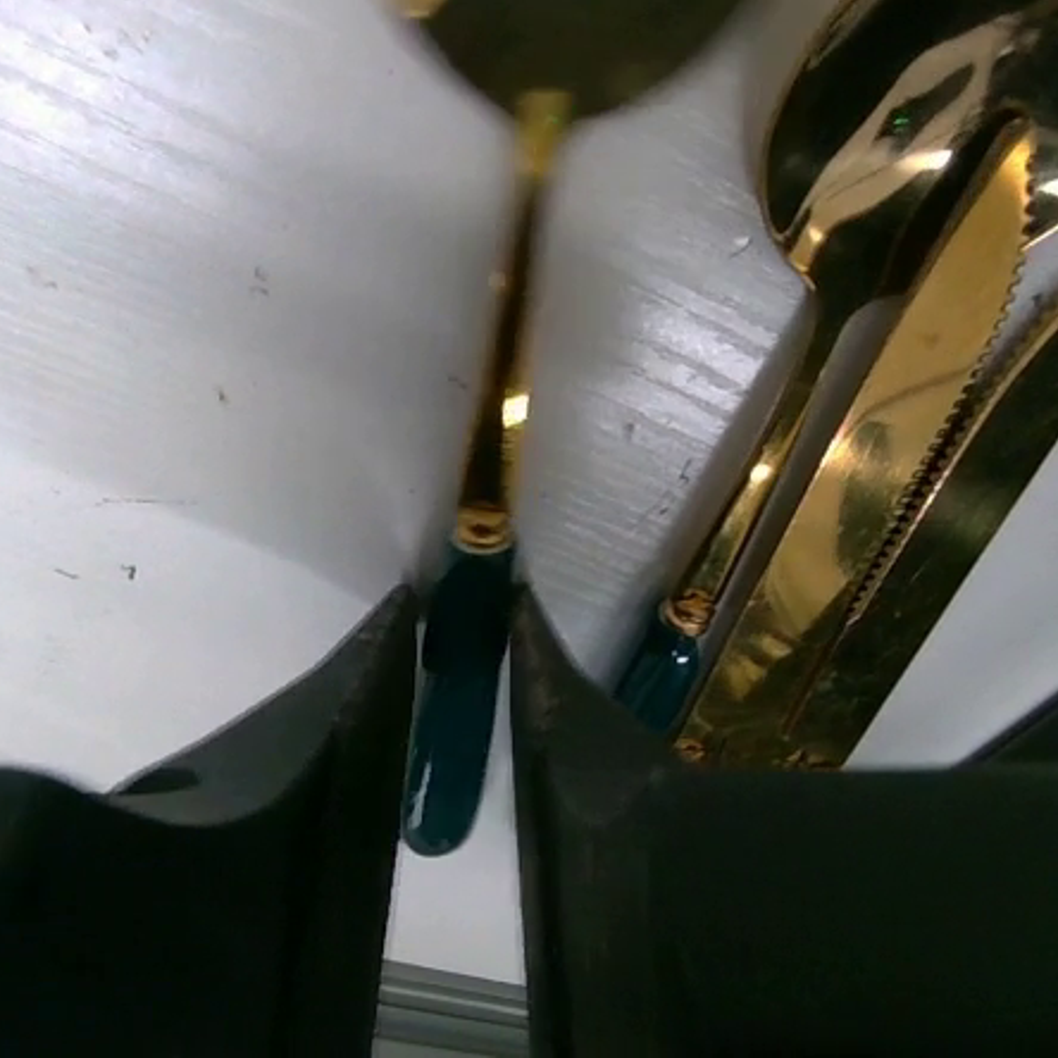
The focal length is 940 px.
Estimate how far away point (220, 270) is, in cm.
11.2
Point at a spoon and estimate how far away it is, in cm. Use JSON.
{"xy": [561, 15], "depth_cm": 9.3}
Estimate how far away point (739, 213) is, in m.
0.107
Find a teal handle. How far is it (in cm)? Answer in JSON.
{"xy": [663, 675], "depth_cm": 15.3}
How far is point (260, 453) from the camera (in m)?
0.130
